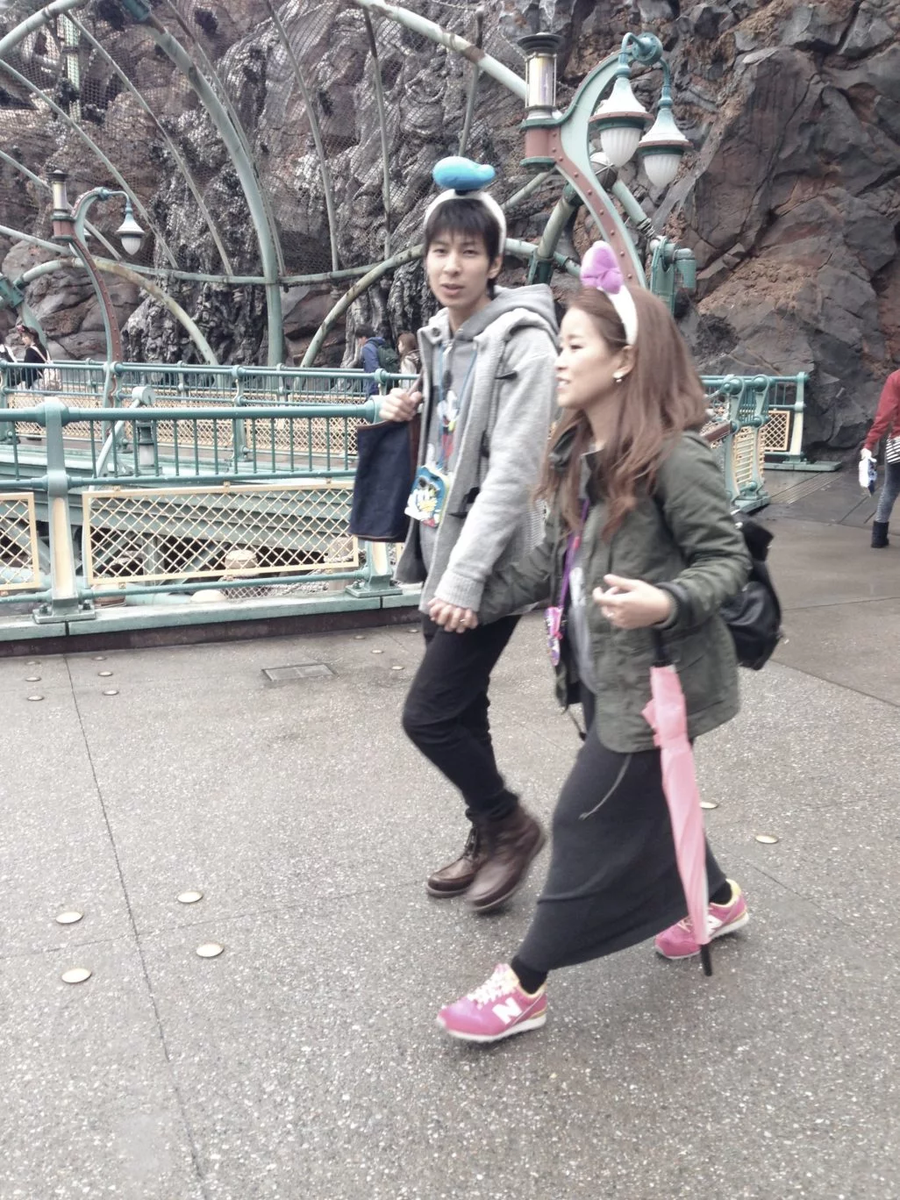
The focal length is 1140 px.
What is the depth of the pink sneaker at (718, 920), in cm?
274.4
